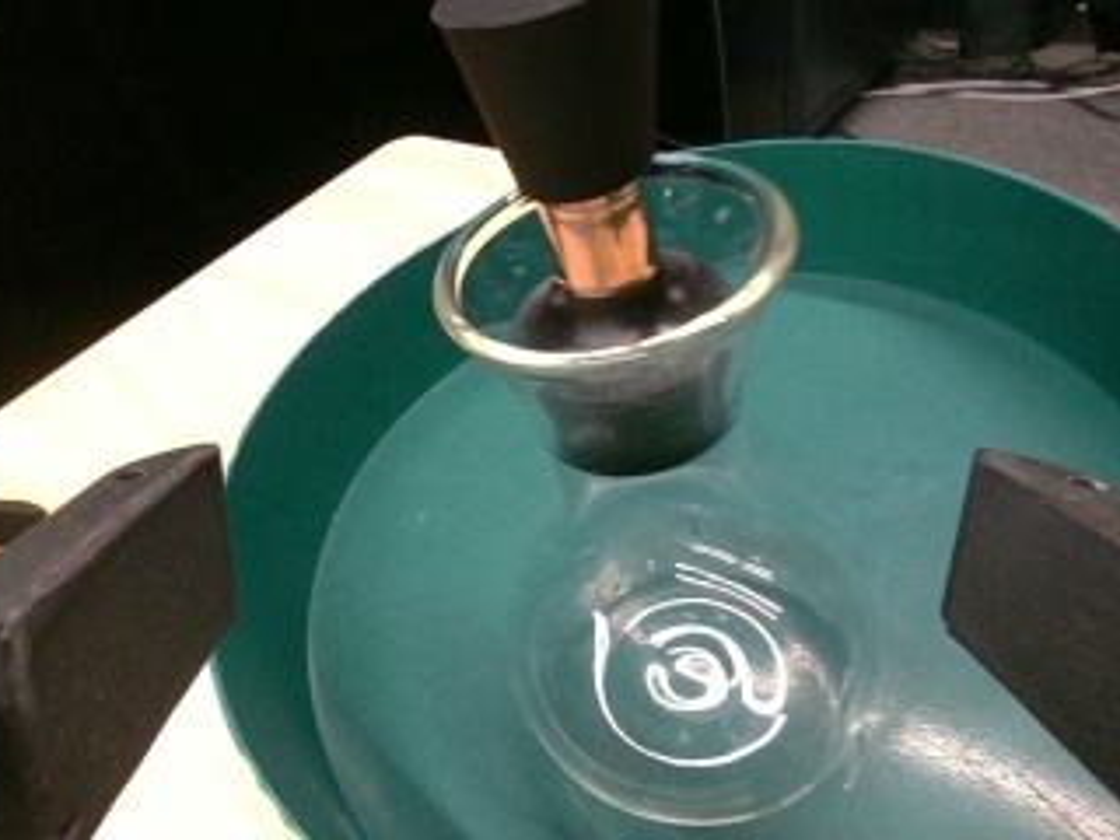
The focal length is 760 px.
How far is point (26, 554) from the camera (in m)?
0.067
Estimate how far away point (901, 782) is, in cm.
18.4
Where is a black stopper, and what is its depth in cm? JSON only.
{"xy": [554, 57], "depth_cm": 8.5}
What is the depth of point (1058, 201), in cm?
22.2
